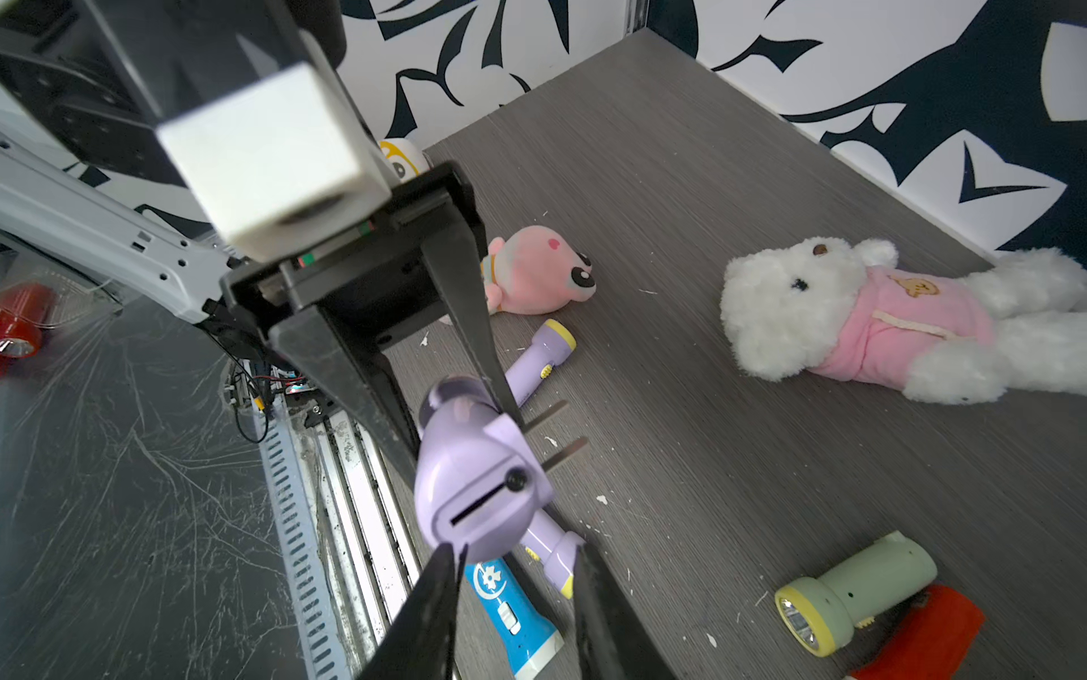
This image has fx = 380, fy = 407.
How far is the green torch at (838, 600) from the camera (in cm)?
29.5
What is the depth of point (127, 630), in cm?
40.2
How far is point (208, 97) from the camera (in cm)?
6.3
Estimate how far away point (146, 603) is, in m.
0.411
